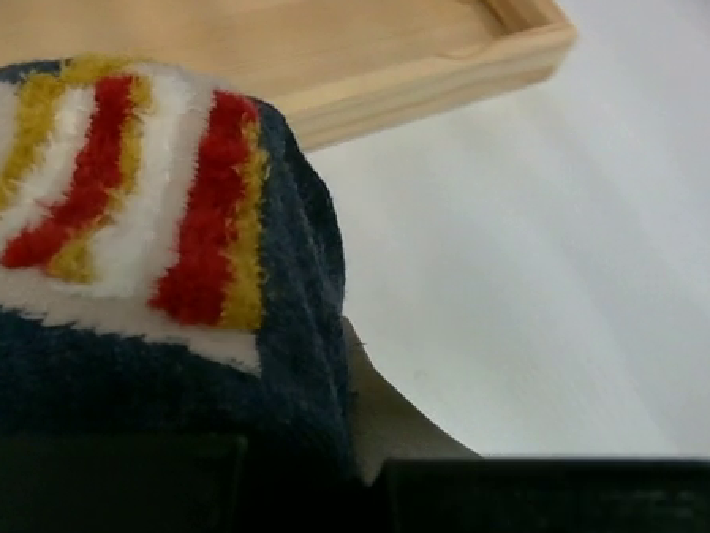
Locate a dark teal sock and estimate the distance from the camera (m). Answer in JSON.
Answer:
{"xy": [90, 269], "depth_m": 0.068}

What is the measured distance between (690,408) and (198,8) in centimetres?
45.6

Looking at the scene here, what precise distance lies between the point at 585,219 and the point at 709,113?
0.188m

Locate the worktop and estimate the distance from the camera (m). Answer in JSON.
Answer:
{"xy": [565, 269], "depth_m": 0.446}

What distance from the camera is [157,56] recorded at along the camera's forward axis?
0.444 metres

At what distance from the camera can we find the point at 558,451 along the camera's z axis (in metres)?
0.387

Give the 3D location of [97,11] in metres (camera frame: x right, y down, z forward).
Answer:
(-0.195, -0.193, 0.450)

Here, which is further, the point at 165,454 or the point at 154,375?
the point at 154,375

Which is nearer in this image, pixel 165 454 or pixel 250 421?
pixel 165 454

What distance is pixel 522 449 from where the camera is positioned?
0.382m

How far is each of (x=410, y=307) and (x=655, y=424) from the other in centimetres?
17.4

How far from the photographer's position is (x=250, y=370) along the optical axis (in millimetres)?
67

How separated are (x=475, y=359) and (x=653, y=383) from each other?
12.5 cm

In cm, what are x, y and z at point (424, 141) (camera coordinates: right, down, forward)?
(5.2, -9.4, 46.9)

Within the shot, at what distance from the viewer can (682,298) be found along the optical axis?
457 mm

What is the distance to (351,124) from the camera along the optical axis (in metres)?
0.439

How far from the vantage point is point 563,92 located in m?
0.524

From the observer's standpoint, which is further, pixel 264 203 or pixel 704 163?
pixel 704 163

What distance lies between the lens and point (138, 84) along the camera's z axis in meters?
0.085
